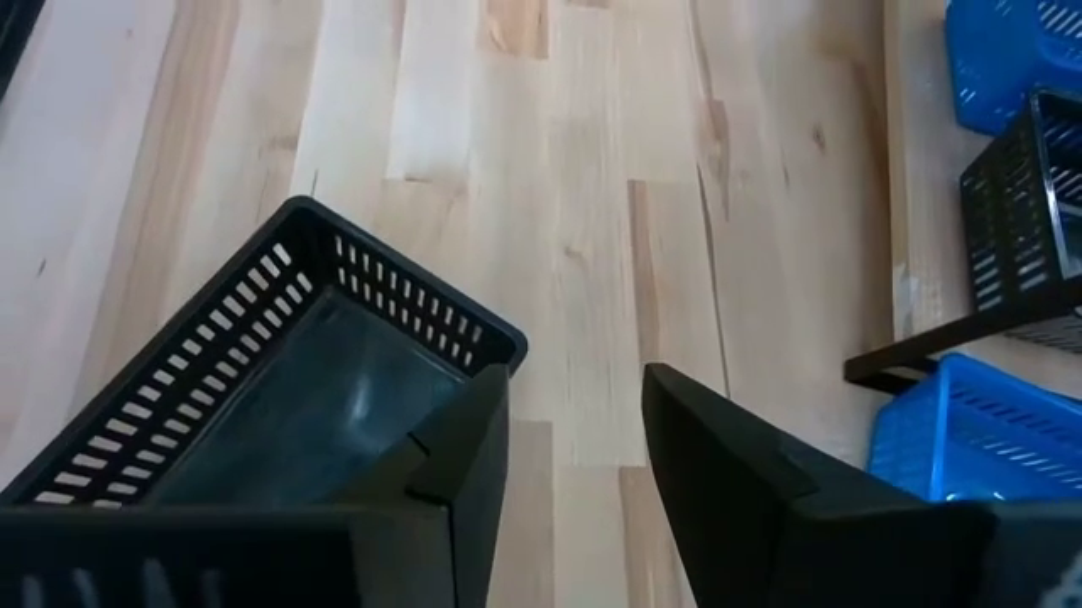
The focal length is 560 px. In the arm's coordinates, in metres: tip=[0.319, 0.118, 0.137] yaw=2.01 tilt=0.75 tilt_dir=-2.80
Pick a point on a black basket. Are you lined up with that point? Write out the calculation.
Black basket: at (1023, 176)
Where the gripper would land, going straight down: (529, 466)
Offset right in the picture ≈ 0.202 m
Offset up in the picture ≈ 0.112 m
Picture right, in the arm's axes = (cos(yaw), sin(yaw)) = (cos(2.01), sin(2.01)) = (-0.425, 0.905)
Picture up, in the arm's axes = (-sin(yaw), cos(yaw)) = (-0.905, -0.425)
Move = offset right × picture right + offset up × picture up = 0.202 × (-0.425, 0.905) + 0.112 × (-0.905, -0.425) = (-0.187, 0.135) m
New position = tip + move = (0.319, 0.118) + (-0.187, 0.135) = (0.132, 0.253) m
Length of the move = √((-0.187)² + 0.135²) = 0.231 m
Lined up (within 0.02 m)? 0.231 ≥ 0.02, so no
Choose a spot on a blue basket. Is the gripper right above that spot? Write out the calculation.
Blue basket: at (978, 433)
Where the gripper would land, going straight down: (529, 466)
Offset right in the picture ≈ 0.211 m
Offset up in the picture ≈ 0.016 m
Picture right, in the arm's axes = (cos(yaw), sin(yaw)) = (cos(2.01), sin(2.01)) = (-0.425, 0.905)
Picture up, in the arm's axes = (-sin(yaw), cos(yaw)) = (-0.905, -0.425)
Move = offset right × picture right + offset up × picture up = 0.211 × (-0.425, 0.905) + 0.016 × (-0.905, -0.425) = (-0.104, 0.184) m
New position = tip + move = (0.319, 0.118) + (-0.104, 0.184) = (0.215, 0.302) m
Length of the move = √((-0.104)² + 0.184²) = 0.211 m
Lined up (within 0.02 m)? 0.211 ≥ 0.02, so no
